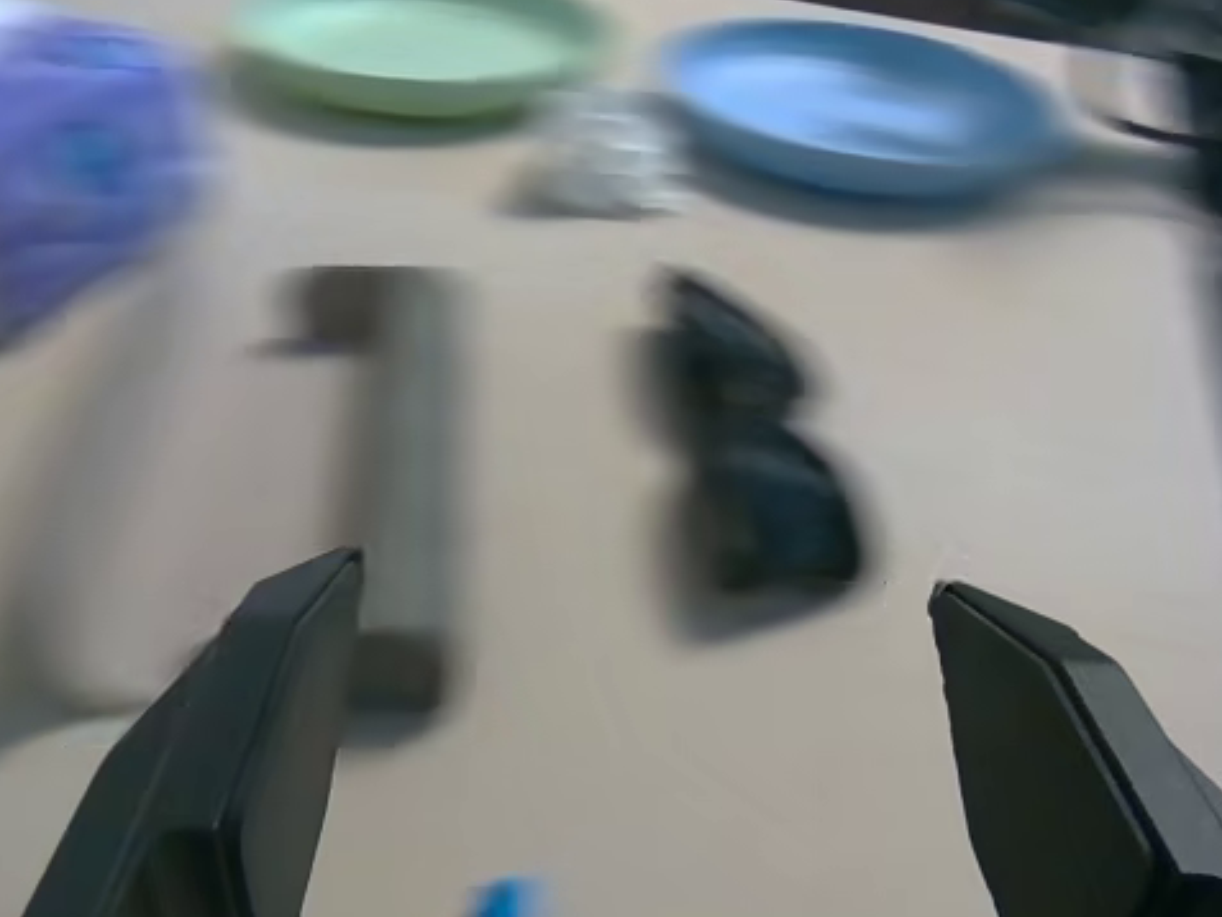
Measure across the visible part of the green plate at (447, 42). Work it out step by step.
Real size ≈ 18.5 cm
Opposite edges: (234, 42), (603, 42)
Size in the image = 603 - 234 = 369 px
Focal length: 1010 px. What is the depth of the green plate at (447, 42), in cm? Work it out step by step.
Depth = focal length * real size / size in the image = 1010 * 18.5 / 369 = 50.6 cm
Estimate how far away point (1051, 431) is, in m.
0.33
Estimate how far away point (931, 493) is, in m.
0.30
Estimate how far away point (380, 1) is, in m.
0.58
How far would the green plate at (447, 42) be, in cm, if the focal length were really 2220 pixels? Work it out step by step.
Depth = focal length * real size / size in the image = 2220 * 18.5 / 369 = 111.3 cm
